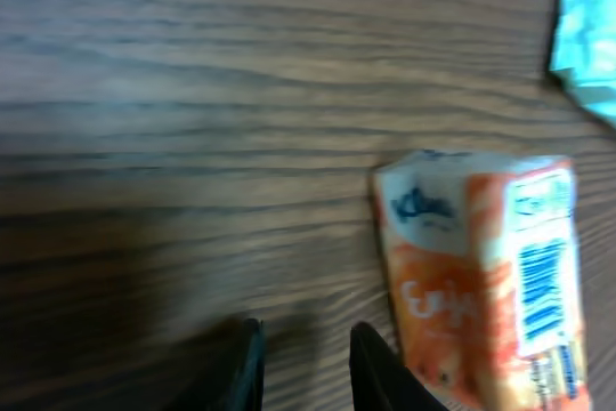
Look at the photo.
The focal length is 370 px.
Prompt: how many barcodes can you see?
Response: one

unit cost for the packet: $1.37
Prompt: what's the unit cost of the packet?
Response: $1.37

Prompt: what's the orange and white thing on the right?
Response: It's a small printed packet, likely a snack or similar product.

Prompt: Is the orange packet seen at (480, 287) at a distance of less than 10 cm from the tips of the gripper fingers?
Response: Yes.

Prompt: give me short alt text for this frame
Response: Gripper over a wood-grain surface with a packet

